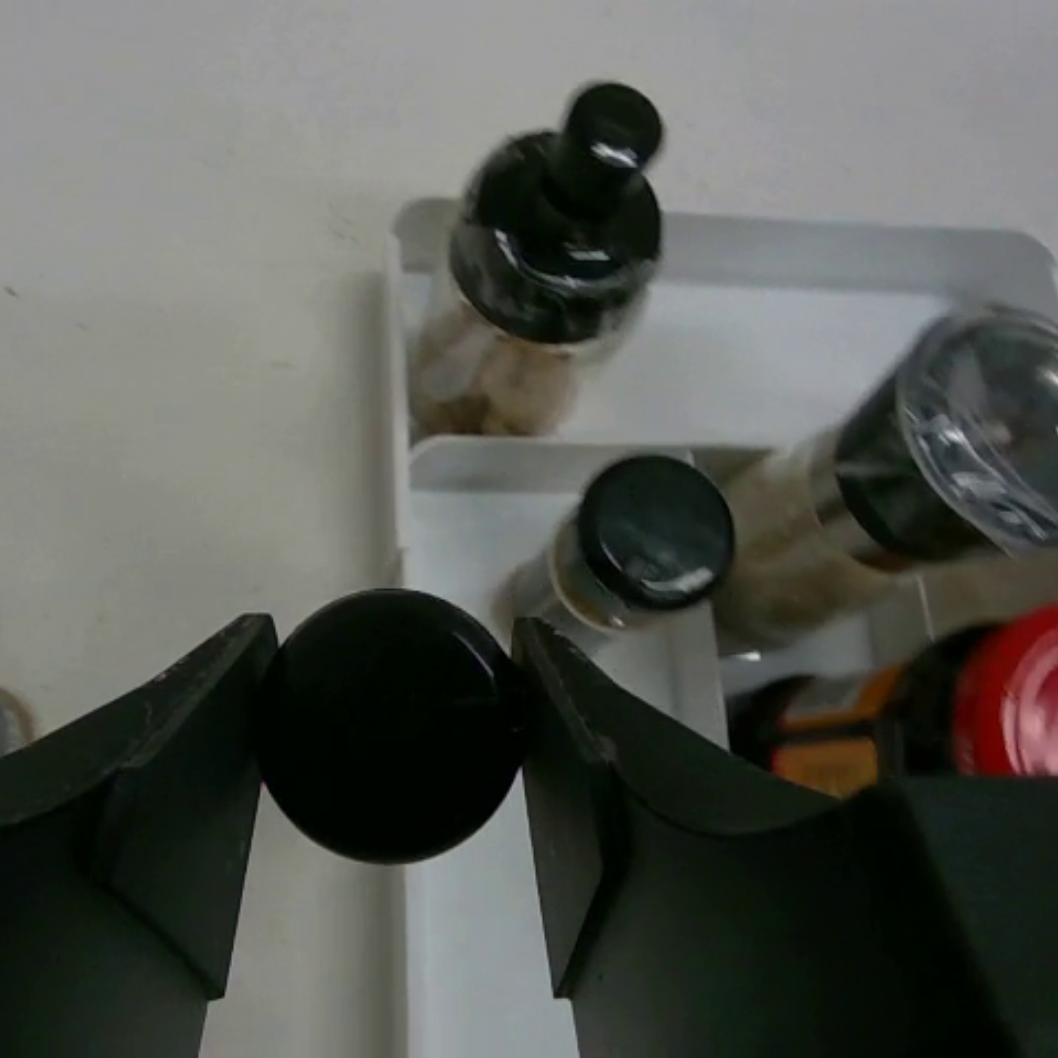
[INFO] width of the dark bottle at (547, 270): 0.056 m.
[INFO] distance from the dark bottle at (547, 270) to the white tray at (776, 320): 0.182 m.
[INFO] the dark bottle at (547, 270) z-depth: 0.228 m.
